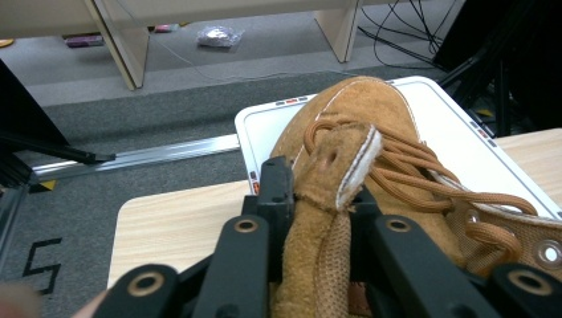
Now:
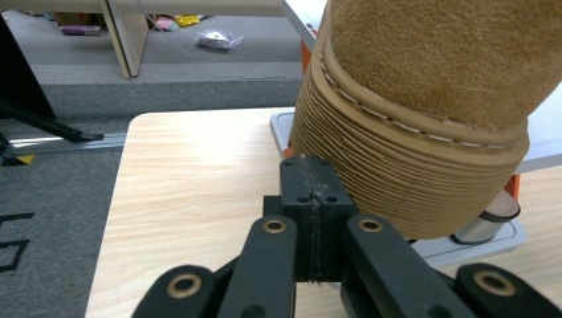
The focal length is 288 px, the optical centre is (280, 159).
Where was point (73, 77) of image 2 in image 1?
[82, 94]
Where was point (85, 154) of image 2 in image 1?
[101, 175]
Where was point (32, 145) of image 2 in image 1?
[53, 170]
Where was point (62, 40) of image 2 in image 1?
[69, 54]
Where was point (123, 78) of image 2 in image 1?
[129, 91]
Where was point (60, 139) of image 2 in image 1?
[76, 163]
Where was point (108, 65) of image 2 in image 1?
[113, 77]
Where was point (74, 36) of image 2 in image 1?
[79, 48]
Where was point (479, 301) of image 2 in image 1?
on the gripper
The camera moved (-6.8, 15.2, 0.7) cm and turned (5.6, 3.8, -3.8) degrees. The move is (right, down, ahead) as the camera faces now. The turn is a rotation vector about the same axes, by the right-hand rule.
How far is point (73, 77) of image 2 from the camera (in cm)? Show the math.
Match in image 1: (82, 94)
Lens distortion: small
With the camera's turn undone = (82, 94) rotated by (-5.6, -3.8, 3.8) degrees = (61, 107)
Disparity in y = 107 − 77 = 30 px
Pixels from centre = 107 − 159 = -52 px
Depth = (focal length × move down − pixels from centre × move ahead) ÷ disparity = (288 × 15.2 − (-52) × 0.7) ÷ 30 = (4377.6 − (-36.4)) ÷ 30 = 4414 ÷ 30 = 147.1 cm
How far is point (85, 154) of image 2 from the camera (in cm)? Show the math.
Match in image 1: (101, 175)
Lens distortion: small
With the camera's turn undone = (101, 175) rotated by (-5.6, -3.8, 3.8) degrees = (70, 192)
Disparity in y = 192 − 154 = 38 px
Pixels from centre = 192 − 159 = 33 px
Depth = (focal length × move down − pixels from centre × move ahead) ÷ disparity = (288 × 15.2 − 33 × 0.7) ÷ 38 = (4377.6 − 23.1) ÷ 38 = 4354.5 ÷ 38 = 114.6 cm
